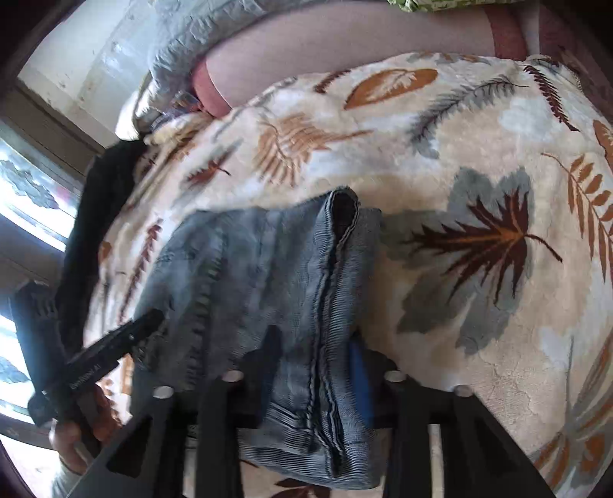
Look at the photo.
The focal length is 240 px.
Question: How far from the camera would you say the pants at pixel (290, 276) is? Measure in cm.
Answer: Close to 15.8 cm.

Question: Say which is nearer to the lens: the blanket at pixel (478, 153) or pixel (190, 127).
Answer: Pretty sure it's the blanket at pixel (478, 153).

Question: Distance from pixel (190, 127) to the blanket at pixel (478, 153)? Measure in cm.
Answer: Best guess: 61.5 cm.

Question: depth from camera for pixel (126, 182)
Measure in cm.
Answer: I'd say 52.2 cm.

